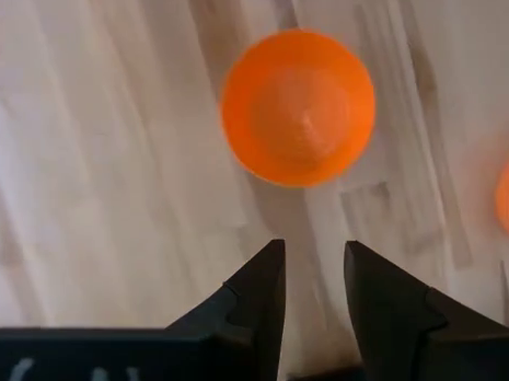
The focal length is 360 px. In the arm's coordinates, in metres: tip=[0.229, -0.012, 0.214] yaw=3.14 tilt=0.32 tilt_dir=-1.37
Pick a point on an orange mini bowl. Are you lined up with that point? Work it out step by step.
Orange mini bowl: pixel (299, 97)
Where the gripper would land: (317, 210)
Error right in the picture ≈ -0.015 m
Error up in the picture ≈ 0.101 m
Picture right, in the arm's axes = (cos(yaw), sin(yaw)) = (cos(3.14), sin(3.14)) = (-1.000, 0.002)
Picture up, in the arm's axes = (-sin(yaw), cos(yaw)) = (-0.002, -1.000)
Move = error right * picture right + error up * picture up = -0.015 * (-1.000, 0.002) + 0.101 * (-0.002, -1.000) = (0.015, -0.101) m
New position = tip + move = (0.229, -0.012) + (0.015, -0.101) = (0.244, -0.113) m
Distance to move = sqrt(0.015^2 + (-0.101)^2) = 0.102 m
Lined up (within 0.02 m)? 0.102 >= 0.02, so no
